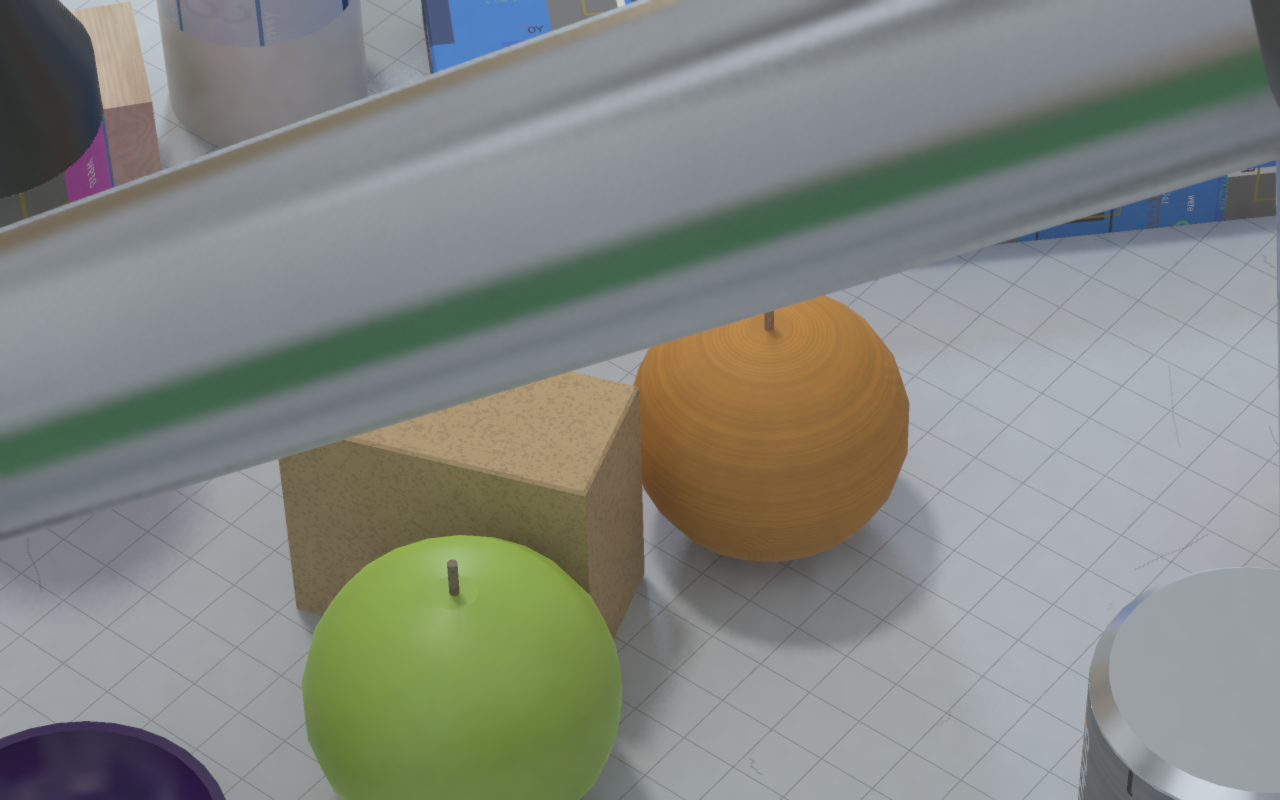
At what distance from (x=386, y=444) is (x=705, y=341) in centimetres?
8.9

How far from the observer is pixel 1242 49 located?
49.5cm

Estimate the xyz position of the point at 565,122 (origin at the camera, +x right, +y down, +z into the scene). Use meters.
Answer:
(-0.010, -0.039, 0.546)

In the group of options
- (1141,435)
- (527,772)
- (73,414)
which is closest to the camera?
(73,414)

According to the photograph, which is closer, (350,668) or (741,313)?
(741,313)

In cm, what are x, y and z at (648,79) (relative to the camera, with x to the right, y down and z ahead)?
(0.1, -4.4, 53.9)

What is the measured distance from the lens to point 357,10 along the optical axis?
1148mm

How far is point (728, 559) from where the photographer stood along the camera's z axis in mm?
1031

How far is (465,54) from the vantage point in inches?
45.21

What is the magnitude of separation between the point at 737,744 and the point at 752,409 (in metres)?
0.09

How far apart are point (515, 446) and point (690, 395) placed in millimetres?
53

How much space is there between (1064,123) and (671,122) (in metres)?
0.06

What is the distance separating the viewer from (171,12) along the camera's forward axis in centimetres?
113.0

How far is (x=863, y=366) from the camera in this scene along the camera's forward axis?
0.99 meters

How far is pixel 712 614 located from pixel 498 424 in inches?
3.46

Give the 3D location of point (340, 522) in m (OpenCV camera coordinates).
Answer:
(-0.076, 0.031, 0.990)

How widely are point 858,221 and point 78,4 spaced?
713 millimetres

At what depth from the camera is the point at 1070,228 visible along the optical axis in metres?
1.12

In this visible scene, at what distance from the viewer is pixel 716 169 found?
1.748ft

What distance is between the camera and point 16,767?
0.96 metres

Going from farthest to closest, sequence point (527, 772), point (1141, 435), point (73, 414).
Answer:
point (1141, 435) → point (527, 772) → point (73, 414)

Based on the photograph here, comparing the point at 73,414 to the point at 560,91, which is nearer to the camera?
the point at 560,91
